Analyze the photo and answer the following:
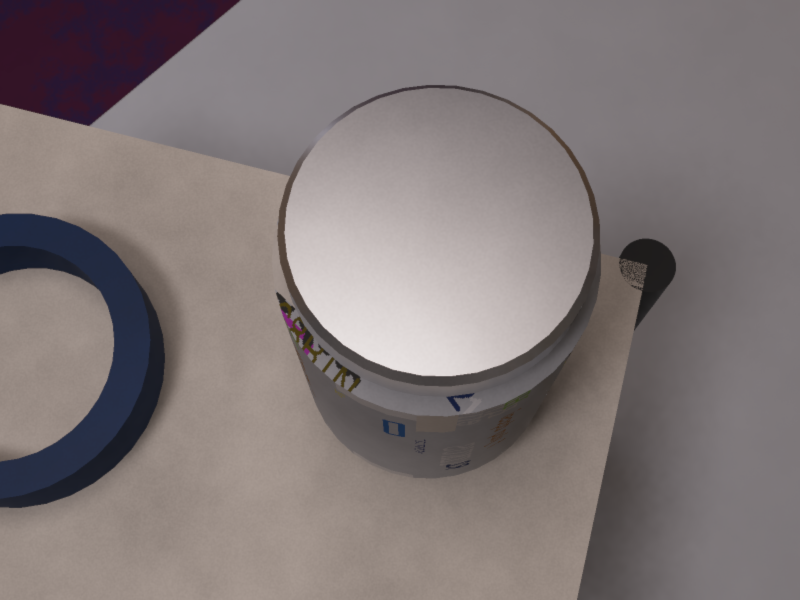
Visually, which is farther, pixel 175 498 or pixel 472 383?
pixel 175 498

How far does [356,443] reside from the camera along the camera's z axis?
344 mm

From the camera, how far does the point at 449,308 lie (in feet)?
0.829

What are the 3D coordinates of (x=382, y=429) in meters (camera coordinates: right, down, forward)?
(-0.005, 0.036, 0.296)

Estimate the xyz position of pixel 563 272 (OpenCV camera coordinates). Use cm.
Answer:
(3.9, -0.7, 25.5)

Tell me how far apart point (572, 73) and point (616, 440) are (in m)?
0.253

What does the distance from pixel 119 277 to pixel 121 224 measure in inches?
1.52

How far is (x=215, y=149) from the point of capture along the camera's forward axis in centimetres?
71.6

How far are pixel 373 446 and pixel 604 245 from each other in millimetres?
399

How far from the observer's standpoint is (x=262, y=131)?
28.34 inches

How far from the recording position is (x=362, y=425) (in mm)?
304

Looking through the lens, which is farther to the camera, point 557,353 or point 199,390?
point 199,390

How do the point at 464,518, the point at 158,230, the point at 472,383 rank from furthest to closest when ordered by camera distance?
1. the point at 158,230
2. the point at 464,518
3. the point at 472,383

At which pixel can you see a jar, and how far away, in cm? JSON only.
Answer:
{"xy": [435, 274], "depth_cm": 25.5}

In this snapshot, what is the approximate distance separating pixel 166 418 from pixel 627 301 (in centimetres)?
17.3

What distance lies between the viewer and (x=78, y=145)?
0.414m

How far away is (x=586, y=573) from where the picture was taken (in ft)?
2.076

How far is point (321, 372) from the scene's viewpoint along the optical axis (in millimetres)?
272
